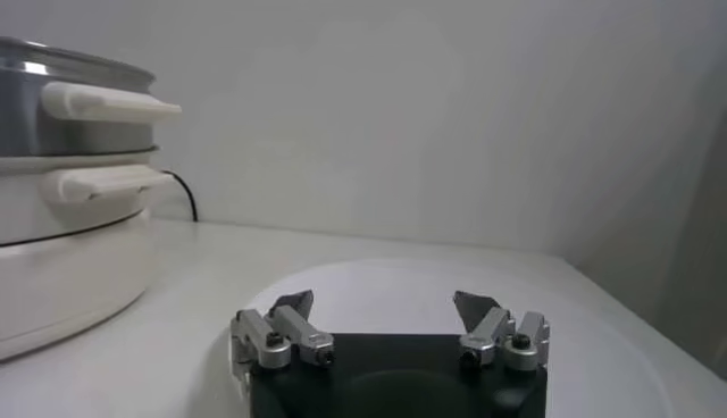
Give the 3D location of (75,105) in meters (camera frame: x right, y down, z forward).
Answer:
(-0.199, -0.072, 0.250)

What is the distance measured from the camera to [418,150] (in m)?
0.615

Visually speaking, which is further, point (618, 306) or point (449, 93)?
point (449, 93)

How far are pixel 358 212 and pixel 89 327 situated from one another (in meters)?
0.409

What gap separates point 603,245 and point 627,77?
271 millimetres

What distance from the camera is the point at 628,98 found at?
572 millimetres

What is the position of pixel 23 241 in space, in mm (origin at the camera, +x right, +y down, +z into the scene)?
(-242, 22, 259)

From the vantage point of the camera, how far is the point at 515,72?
0.576 meters

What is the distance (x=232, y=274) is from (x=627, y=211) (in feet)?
2.042

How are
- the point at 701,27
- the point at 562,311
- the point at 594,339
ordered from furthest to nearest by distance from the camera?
the point at 701,27 → the point at 562,311 → the point at 594,339

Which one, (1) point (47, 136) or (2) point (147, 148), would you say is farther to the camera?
(2) point (147, 148)

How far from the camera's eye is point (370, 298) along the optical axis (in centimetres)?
39.9

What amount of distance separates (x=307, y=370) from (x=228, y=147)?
1.867 ft

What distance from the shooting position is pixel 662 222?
2.008ft

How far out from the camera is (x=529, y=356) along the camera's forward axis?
0.470 ft

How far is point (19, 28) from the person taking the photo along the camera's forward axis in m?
0.626

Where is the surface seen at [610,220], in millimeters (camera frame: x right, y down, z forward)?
(406, 17, 618)

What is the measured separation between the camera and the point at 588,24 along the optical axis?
552 mm

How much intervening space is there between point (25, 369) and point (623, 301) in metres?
0.795

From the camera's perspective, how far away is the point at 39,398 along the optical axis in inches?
9.44

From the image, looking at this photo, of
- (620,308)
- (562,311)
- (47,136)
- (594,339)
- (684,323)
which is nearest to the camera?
(47,136)

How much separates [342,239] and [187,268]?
25.2cm

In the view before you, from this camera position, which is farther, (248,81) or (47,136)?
(248,81)
